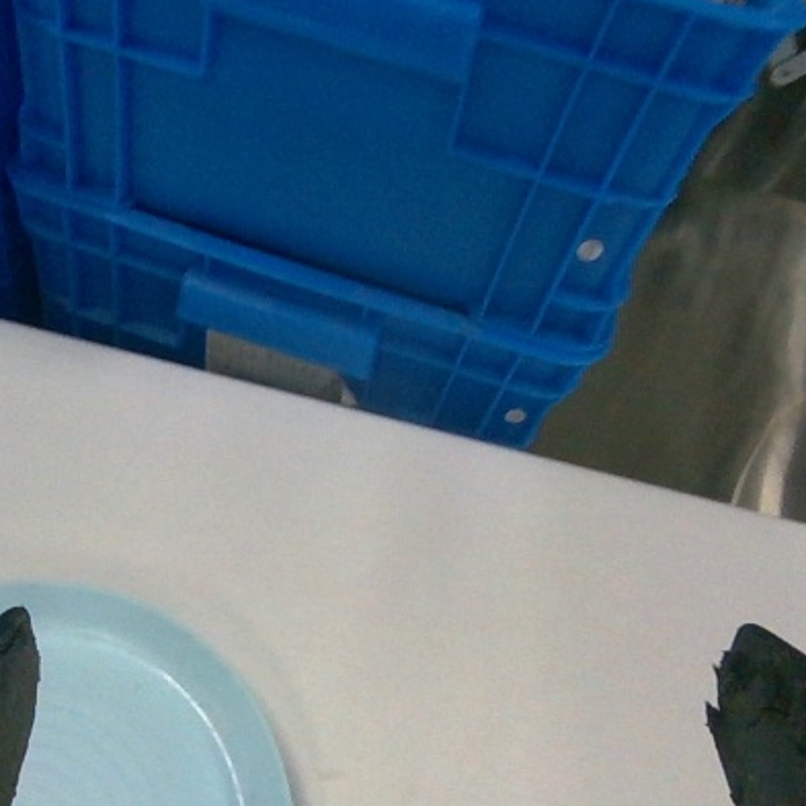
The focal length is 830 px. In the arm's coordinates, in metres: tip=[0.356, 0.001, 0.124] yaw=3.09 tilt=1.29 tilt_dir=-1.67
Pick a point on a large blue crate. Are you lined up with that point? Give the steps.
Large blue crate: pixel (462, 128)
Where the gripper would land, going straight down: below the image
Gap right in the image ≈ 0.060 m
Gap up in the image ≈ 0.274 m
Image right, in the arm's axes = (cos(yaw), sin(yaw)) = (cos(3.09), sin(3.09)) = (-0.999, 0.052)
Image up, in the arm's axes = (-sin(yaw), cos(yaw)) = (-0.052, -0.999)
Move = gap right × image right + gap up × image up = 0.060 × (-0.999, 0.052) + 0.274 × (-0.052, -0.999) = (-0.074, -0.271) m
Goal = tip + move = (0.356, 0.001) + (-0.074, -0.271) = (0.282, -0.270) m
Distance to move = √((-0.074)² + (-0.271)²) = 0.281 m
Lined up (within 0.02 m)? 0.281 ≥ 0.02, so no
